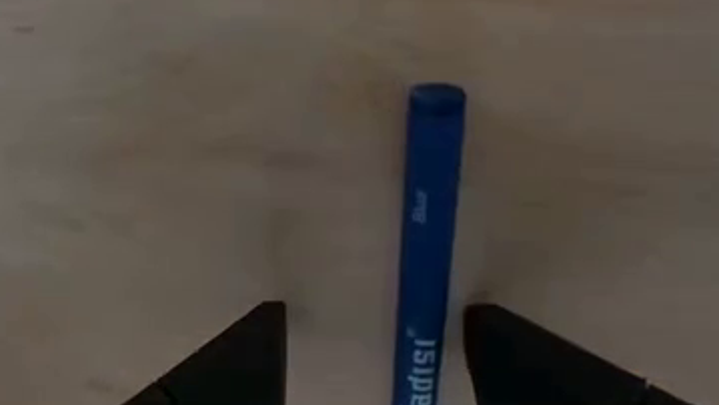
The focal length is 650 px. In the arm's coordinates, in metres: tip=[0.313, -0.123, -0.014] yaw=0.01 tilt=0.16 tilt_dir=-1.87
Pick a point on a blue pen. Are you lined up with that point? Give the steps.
Blue pen: at (435, 105)
Where the gripper would land: (390, 335)
Gap right in the image ≈ 0.004 m
Gap up in the image ≈ 0.041 m
Image right, in the arm's axes = (cos(yaw), sin(yaw)) = (cos(0.01), sin(0.01)) = (1.000, 0.010)
Image up, in the arm's axes = (-sin(yaw), cos(yaw)) = (-0.010, 1.000)
Move = gap right × image right + gap up × image up = 0.004 × (1.000, 0.010) + 0.041 × (-0.010, 1.000) = (0.004, 0.041) m
Goal = tip + move = (0.313, -0.123) + (0.004, 0.041) = (0.317, -0.082) m
Distance to move = √(0.004² + 0.041²) = 0.041 m
Lined up (within 0.02 m)? 0.041 ≥ 0.02, so no
